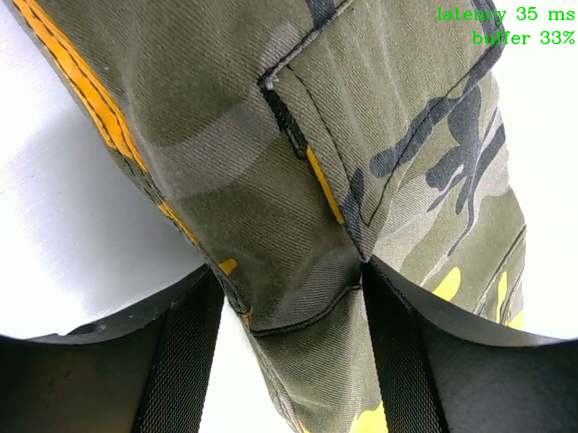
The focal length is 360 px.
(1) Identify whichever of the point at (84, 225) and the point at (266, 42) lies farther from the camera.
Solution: The point at (84, 225) is the farther one.
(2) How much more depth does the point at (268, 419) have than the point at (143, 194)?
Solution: Estimated 75 mm.
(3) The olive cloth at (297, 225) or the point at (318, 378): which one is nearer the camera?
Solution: The olive cloth at (297, 225), I think.
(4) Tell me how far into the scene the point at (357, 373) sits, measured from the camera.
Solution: About 142 mm.
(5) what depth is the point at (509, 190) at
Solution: The camera is 257 mm from the point at (509, 190).
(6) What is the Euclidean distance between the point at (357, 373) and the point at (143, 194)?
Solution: Roughly 106 mm in a straight line.
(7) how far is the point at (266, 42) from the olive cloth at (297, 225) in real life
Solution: Just about 45 mm.
